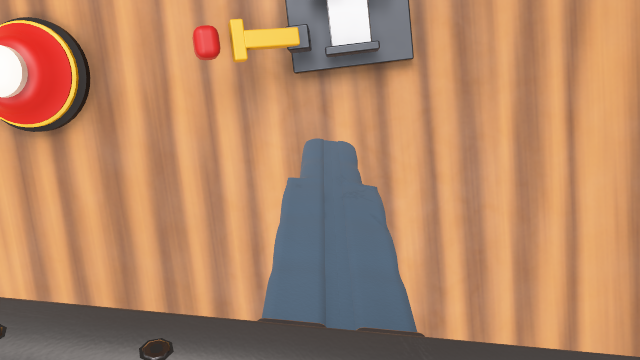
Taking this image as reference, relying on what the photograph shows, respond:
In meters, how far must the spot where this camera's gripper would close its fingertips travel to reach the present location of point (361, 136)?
0.294

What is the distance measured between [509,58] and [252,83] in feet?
0.854

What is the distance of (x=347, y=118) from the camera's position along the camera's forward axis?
495 millimetres

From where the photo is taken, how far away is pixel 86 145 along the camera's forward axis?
510 mm

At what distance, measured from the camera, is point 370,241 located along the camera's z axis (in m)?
0.127

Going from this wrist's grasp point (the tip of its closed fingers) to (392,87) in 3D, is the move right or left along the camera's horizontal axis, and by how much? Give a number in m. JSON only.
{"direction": "right", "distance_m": 0.071}

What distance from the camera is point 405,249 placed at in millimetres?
511

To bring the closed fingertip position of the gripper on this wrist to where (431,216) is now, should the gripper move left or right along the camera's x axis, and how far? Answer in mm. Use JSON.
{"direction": "right", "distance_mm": 114}

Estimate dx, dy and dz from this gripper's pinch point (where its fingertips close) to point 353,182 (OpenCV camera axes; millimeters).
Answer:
(8, 7, -46)

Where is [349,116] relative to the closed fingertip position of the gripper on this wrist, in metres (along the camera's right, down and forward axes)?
(0.027, -0.059, 0.286)

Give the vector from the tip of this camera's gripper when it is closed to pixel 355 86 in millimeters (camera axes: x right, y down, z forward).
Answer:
(33, -89, 282)

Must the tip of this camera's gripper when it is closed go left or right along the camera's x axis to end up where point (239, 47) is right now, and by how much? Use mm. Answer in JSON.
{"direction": "left", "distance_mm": 75}

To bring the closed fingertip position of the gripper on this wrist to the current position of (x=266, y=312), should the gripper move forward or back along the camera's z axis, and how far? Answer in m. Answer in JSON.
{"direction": "back", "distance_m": 0.112}

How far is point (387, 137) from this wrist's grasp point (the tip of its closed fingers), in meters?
0.297

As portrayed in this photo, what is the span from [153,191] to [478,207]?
34.5 centimetres

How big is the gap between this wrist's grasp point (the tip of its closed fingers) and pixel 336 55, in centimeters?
28.1

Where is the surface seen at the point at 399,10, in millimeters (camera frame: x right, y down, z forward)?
(77, -164, 465)

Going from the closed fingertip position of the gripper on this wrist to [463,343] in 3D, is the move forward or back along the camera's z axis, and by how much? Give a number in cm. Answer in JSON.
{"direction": "back", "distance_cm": 13.0}

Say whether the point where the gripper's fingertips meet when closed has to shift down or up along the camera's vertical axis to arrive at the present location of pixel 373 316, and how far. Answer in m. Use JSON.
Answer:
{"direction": "down", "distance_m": 0.034}

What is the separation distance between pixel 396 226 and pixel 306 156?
34.0 cm
